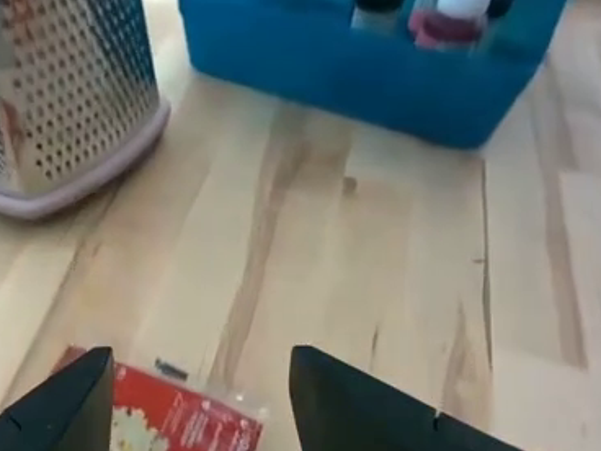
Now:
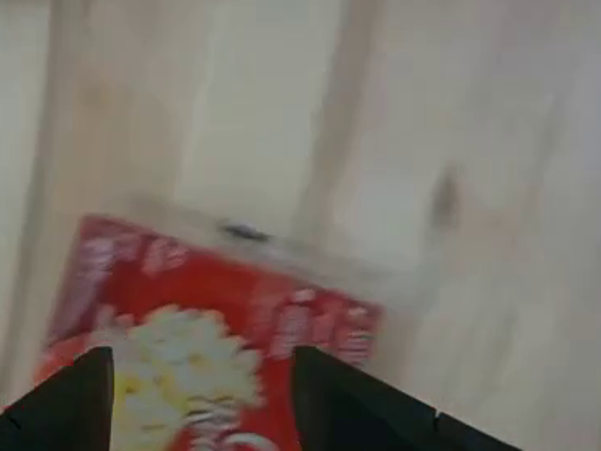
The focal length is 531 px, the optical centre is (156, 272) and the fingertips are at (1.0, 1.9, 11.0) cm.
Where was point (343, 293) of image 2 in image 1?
[235, 409]
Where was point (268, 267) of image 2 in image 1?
[183, 386]
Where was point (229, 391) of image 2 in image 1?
out of view
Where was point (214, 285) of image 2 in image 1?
[143, 394]
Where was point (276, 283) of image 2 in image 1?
[188, 397]
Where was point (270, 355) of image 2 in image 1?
[178, 446]
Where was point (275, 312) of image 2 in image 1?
[185, 417]
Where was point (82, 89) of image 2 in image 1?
[82, 289]
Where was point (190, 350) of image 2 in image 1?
[119, 437]
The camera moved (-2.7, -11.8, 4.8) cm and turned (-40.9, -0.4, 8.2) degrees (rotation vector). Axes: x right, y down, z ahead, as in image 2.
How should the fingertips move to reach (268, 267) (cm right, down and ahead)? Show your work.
Match in image 1: (183, 386)
Lens distortion: small
With the camera's turn undone = (183, 386) rotated by (40.9, 0.4, -8.2) degrees = (178, -25)
Disparity in y = -25 − 267 = -292 px
Pixels from centre = -25 − 272 = -297 px
Depth = (focal length × move down − pixels from centre × move ahead) / disparity = (531 × (-11.8) − (-297) × 4.8) / (-292) = (-6265.8 − (-1425.6)) / (-292) = -4840.2 / (-292) = 16.6 cm
Right of the camera = (x − centre x) × depth / focal length = (268 − 156) × 16.6 / 531 = 3.5 cm
Down from the camera = (y − centre y) × depth / focal length = (267 − 272) × 16.6 / 531 = -0.2 cm
Offset = (right, down, depth) − fingertips = (3.5, -0.2, 16.6) − (1.0, 1.9, 11.0) = (2.5, -2.1, 5.6) cm
If I closed now, would that point be between the fingertips? no
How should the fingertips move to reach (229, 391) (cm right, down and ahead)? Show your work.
Match in image 1: out of view, so can't triangulate
Depth ≈ 17.0 cm
Right of the camera = (x − centre x) × depth / focal length = (229 − 156) × 17.0 / 531 = 2.3 cm
Down from the camera = (y − centre y) × depth / focal length = (391 − 272) × 17.0 / 531 = 3.8 cm
Offset = (right, down, depth) − fingertips = (2.3, 3.8, 17.0) − (1.0, 1.9, 11.0) = (1.3, 1.9, 6.0) cm
If I closed now, would that point be between the fingertips? no
